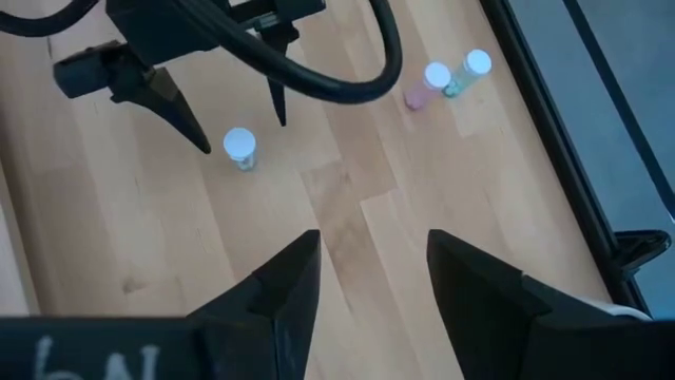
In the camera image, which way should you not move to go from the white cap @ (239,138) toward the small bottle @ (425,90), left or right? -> Left
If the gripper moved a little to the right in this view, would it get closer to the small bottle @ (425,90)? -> Yes
